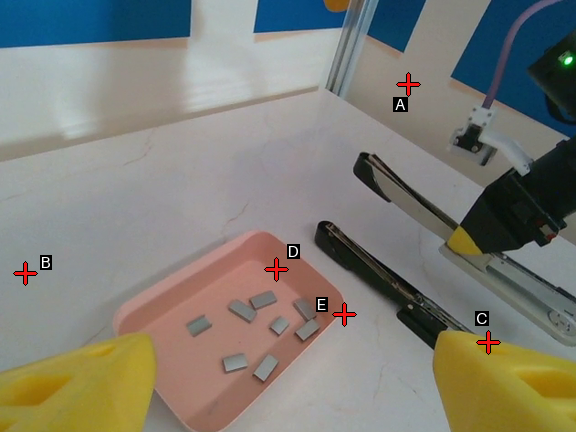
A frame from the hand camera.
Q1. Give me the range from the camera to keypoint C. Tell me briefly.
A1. Somewhere near 0.082 meters.

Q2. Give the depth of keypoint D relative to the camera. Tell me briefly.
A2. 0.404 meters from the camera.

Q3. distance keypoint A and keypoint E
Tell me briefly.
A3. ~0.560 meters

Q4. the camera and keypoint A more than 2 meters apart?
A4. no

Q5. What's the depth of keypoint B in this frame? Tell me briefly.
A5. I'd say 0.342 meters.

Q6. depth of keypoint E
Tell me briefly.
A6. It's 0.389 meters away.

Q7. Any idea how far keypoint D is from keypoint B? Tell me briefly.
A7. They're about 0.247 meters apart.

